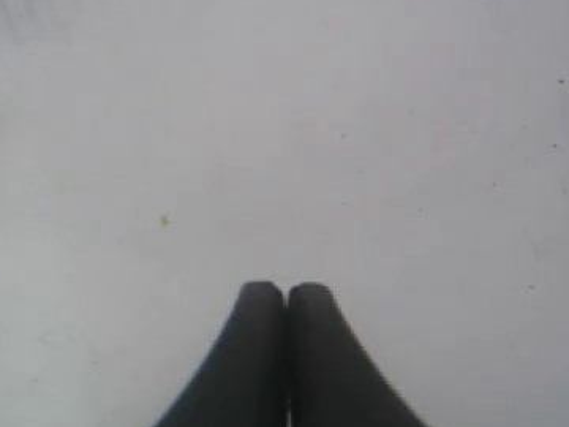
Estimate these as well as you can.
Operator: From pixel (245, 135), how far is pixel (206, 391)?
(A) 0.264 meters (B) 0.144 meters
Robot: (B) 0.144 meters
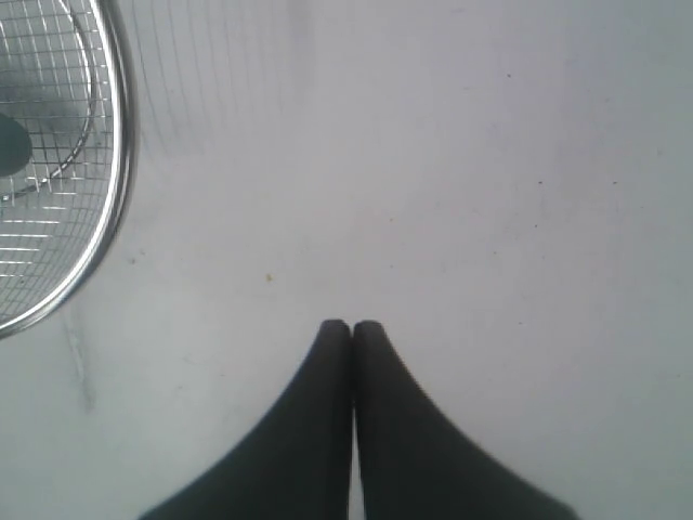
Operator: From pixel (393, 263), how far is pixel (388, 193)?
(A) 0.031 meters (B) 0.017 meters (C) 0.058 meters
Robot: (A) 0.031 meters
